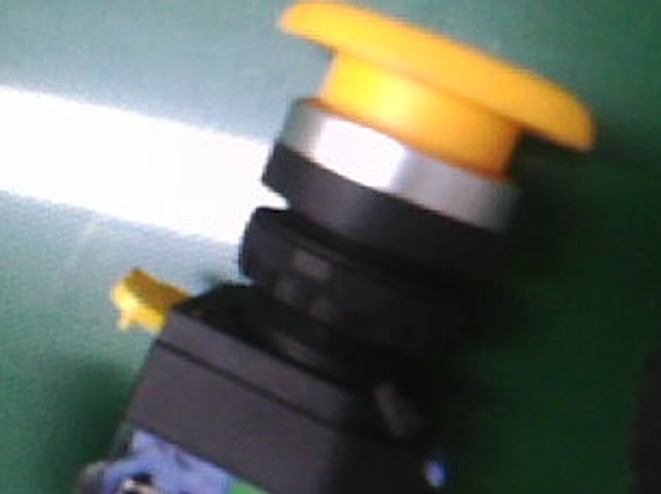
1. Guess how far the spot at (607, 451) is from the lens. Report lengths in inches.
5.6
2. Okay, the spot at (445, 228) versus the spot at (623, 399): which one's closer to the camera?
spot at (445, 228)
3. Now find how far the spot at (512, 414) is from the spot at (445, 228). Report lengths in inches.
1.5
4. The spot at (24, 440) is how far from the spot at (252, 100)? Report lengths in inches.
2.3
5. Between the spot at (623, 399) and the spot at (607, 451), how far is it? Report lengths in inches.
0.3
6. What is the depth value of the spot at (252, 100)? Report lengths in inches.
5.8
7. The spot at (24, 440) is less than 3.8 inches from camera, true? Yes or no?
no
